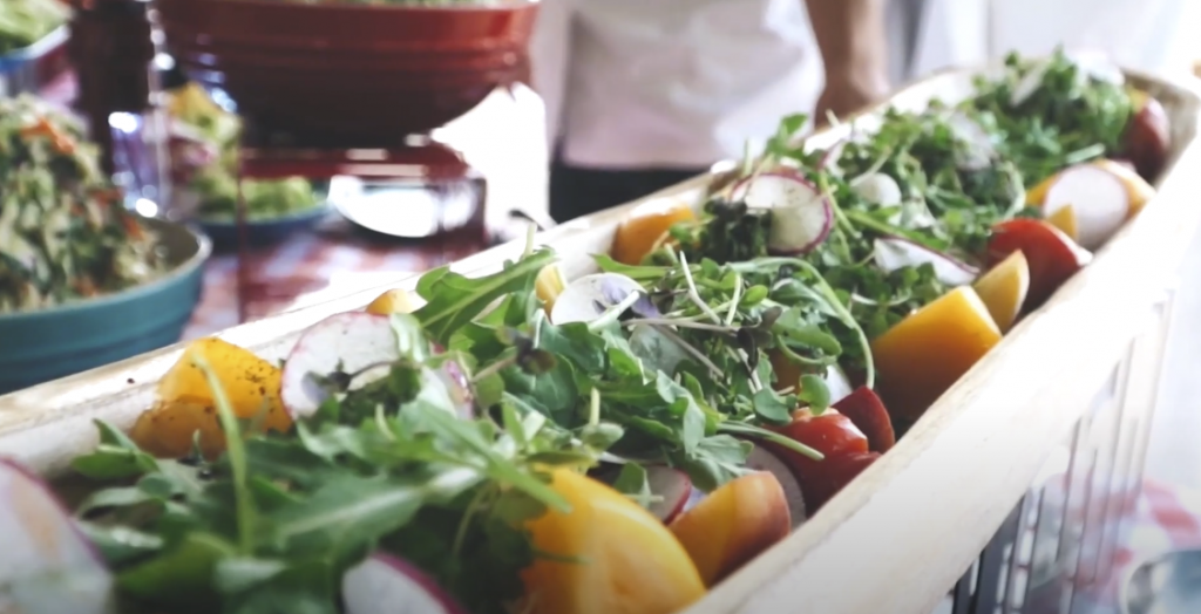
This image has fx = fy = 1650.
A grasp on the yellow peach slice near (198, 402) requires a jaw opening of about 4 centimeters.
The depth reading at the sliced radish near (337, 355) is 61 centimeters.
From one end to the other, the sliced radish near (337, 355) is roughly 5 centimeters.
